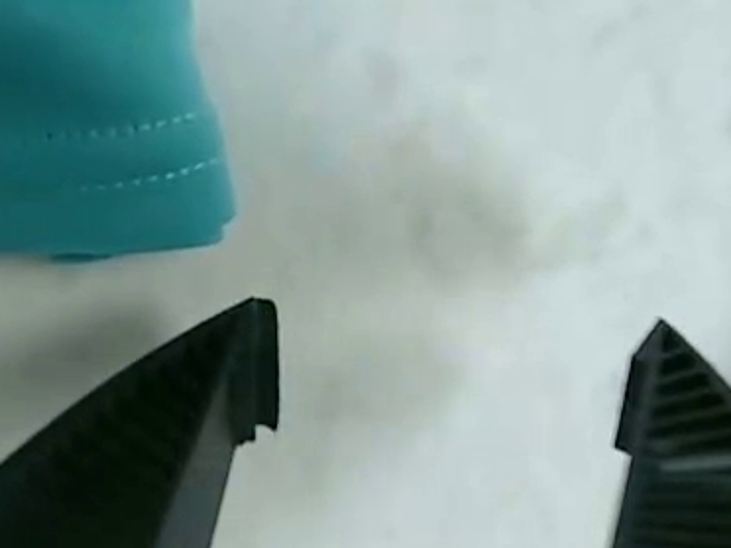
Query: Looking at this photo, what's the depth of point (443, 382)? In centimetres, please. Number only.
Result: 14.9
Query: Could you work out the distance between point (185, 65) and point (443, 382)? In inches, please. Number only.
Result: 2.6
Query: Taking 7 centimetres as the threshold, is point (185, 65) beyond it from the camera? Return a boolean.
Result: true
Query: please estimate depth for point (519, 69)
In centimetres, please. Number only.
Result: 14.9
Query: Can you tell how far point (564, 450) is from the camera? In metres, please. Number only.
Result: 0.154
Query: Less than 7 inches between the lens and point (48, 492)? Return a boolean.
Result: true
